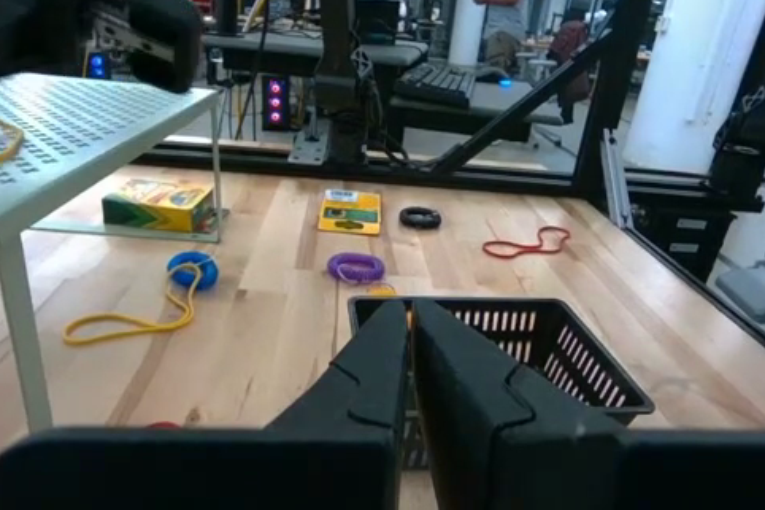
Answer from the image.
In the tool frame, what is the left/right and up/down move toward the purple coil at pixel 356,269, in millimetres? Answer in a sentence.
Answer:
The alignment correction needed for the purple coil at pixel 356,269 in the end effector's frame is 18 millimetres to the left and 151 millimetres down.
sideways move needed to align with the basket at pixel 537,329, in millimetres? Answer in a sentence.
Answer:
To line the gripper up with the basket at pixel 537,329, it needs to move 115 millimetres to the right.
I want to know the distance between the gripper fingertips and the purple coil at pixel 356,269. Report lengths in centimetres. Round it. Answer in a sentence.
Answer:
Right now, the purple coil at pixel 356,269 is 39 centimetres from the gripper tips.
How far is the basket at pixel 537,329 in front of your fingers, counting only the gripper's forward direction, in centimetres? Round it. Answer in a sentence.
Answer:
Depth-wise, along the approach, the basket at pixel 537,329 lies in front of the fingers by 23 centimetres.
